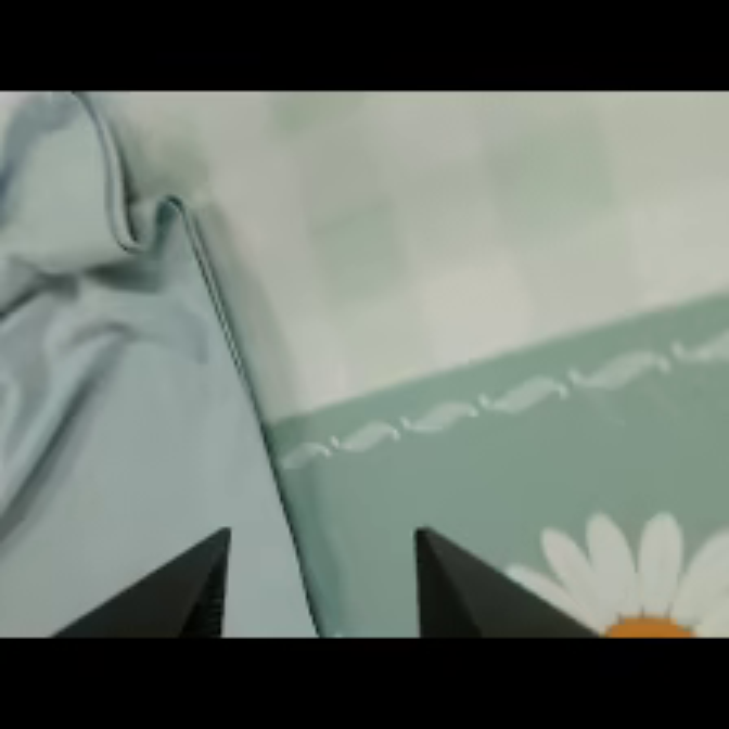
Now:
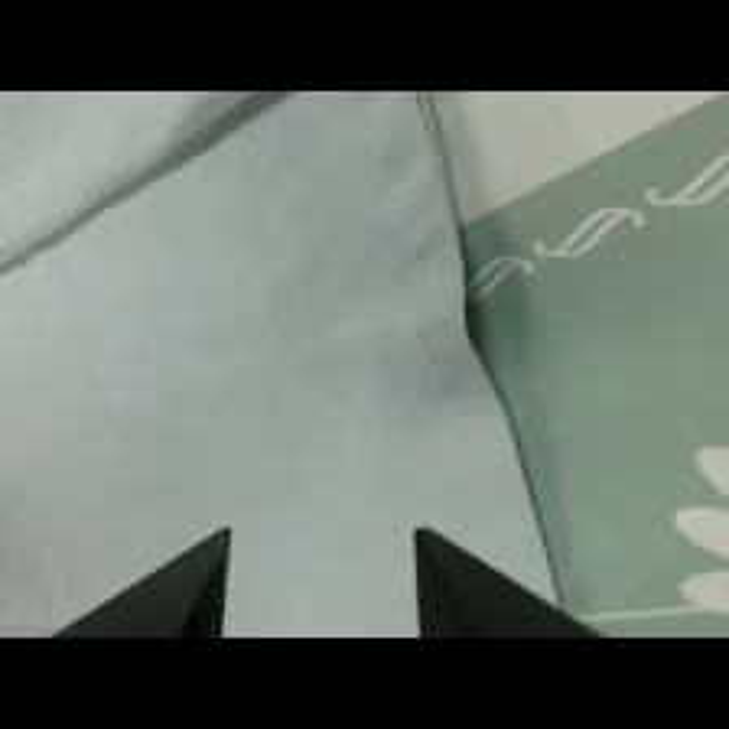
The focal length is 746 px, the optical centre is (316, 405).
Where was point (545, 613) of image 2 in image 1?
on the gripper
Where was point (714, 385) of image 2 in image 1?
[530, 523]
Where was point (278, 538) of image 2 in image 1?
hidden
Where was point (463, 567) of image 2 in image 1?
on the gripper
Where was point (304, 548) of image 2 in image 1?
hidden
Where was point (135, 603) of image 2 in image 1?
on the gripper
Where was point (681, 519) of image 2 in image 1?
hidden
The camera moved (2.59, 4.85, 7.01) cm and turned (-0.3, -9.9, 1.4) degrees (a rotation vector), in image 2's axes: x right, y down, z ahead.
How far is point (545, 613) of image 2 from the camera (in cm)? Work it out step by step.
Same point in image 1: it moves with the camera, so can't triangulate
Depth ≈ 14.2 cm
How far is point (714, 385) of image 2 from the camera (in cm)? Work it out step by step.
Same point in image 1: (530, 523)
Lens distortion: small
Corrected for the turn = (530, 523) rotated by (0.3, 9.9, -1.4) degrees = (681, 520)
Parallax in y = 520 - 385 = 135 px
Pixels from centre = 520 - 405 = 115 px
Depth = (focal length * move down - pixels from centre * move ahead) / parallax = (746 * 4.85 - 115 * 7.01) / 135 = (3618.1 - 806.15) / 135 = 2811.95 / 135 = 20.8 cm
